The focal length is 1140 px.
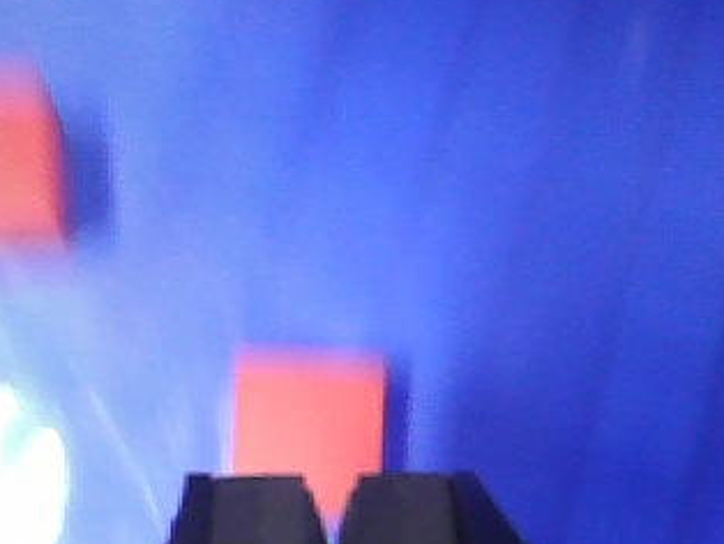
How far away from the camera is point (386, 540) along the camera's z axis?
0.100 metres

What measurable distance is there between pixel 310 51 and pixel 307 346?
8.8 cm

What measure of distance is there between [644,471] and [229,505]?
0.229 metres

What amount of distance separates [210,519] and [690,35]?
0.944ft

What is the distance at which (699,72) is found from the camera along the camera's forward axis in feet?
1.135

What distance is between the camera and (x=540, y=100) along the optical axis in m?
0.337

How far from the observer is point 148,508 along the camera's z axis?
0.293m

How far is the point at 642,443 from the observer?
0.314m

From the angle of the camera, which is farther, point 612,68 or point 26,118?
point 612,68

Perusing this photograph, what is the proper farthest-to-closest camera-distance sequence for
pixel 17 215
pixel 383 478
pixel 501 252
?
pixel 501 252, pixel 17 215, pixel 383 478

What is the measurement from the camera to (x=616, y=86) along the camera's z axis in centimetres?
34.2

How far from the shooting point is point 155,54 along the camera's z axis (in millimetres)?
323

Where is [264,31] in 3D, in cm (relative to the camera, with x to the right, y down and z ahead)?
(-2.8, -7.1, 33.0)

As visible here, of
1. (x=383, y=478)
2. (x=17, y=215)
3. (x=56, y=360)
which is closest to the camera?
(x=383, y=478)

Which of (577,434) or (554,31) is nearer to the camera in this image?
(577,434)

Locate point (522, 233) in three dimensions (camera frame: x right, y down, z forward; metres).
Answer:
(0.046, -0.011, 0.326)

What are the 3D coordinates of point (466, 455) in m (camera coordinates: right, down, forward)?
(0.028, 0.049, 0.308)

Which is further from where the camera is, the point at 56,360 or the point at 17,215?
the point at 56,360

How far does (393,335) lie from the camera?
12.35 inches

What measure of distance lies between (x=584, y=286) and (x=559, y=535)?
6.9cm

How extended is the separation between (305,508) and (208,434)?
0.200m

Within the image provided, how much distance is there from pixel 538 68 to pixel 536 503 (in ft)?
0.418

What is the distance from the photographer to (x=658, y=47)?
34.7 centimetres
